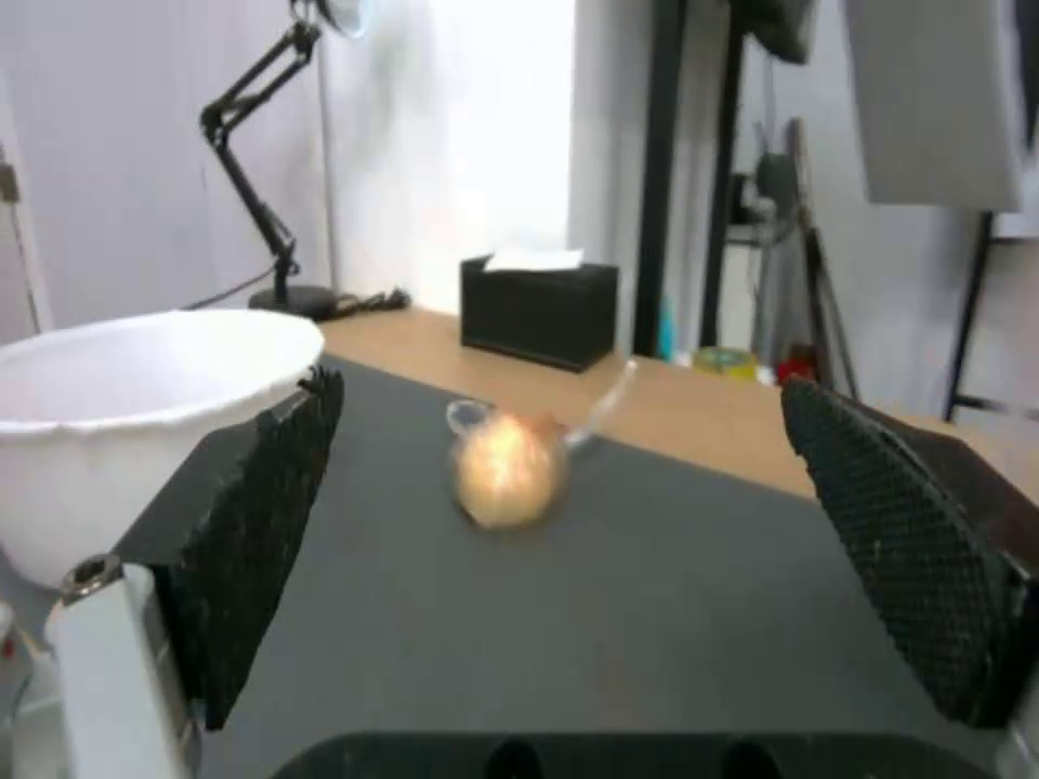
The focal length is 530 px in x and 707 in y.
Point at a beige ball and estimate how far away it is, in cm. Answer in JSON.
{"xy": [510, 463], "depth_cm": 39.5}
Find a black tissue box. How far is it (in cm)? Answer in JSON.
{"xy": [553, 317], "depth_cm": 69.9}
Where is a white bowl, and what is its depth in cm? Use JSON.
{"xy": [109, 401], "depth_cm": 43.1}
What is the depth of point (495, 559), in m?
0.38
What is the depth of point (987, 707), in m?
0.07
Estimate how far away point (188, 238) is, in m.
1.15
